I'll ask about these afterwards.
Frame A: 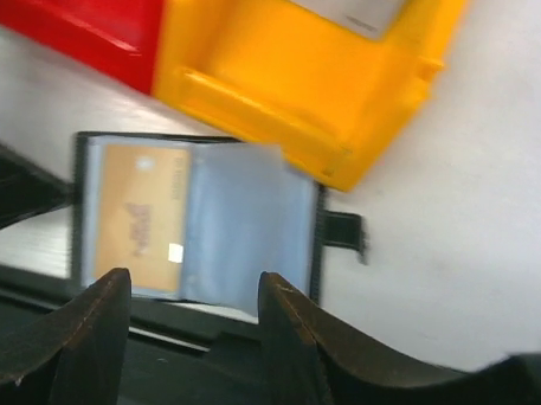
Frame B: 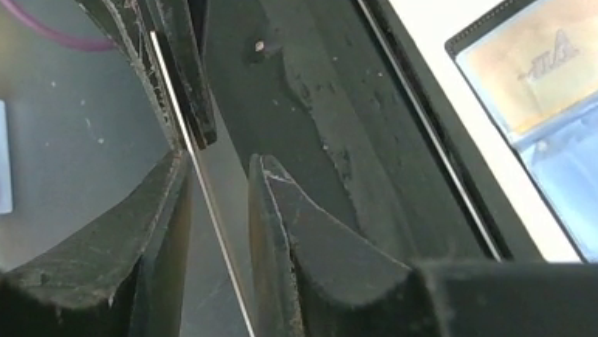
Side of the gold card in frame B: right.
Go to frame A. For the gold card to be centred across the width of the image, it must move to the right.
